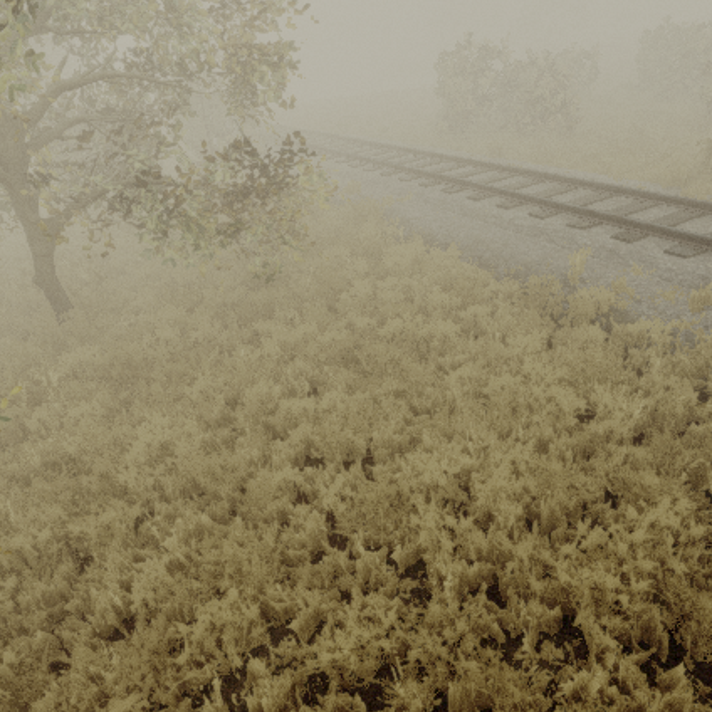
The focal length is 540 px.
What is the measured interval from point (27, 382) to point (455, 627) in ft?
22.2

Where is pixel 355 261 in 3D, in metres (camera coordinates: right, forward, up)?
(0.01, 10.32, 1.79)

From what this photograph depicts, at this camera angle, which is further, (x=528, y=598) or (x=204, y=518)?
(x=204, y=518)

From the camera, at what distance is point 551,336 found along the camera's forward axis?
7.96m

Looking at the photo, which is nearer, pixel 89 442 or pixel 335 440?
pixel 335 440

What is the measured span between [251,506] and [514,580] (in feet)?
8.96

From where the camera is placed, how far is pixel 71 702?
376 cm

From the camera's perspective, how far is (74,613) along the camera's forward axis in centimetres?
482

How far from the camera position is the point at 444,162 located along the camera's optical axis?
16254 mm

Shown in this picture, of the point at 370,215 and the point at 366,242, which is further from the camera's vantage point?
the point at 370,215

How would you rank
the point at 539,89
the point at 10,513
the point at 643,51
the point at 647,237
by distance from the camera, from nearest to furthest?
the point at 10,513 → the point at 647,237 → the point at 539,89 → the point at 643,51

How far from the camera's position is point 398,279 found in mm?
10241

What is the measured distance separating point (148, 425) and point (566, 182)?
10.4 metres

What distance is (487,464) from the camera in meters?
5.51

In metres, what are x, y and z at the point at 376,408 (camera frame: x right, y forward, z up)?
(0.27, 6.55, -0.66)

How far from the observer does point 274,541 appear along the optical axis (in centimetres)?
491

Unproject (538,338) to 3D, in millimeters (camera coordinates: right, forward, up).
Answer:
(2429, 7021, 225)

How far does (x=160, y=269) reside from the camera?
40.0 feet

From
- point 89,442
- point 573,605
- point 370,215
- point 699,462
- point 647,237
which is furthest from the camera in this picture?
point 370,215

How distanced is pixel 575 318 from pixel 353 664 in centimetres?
604
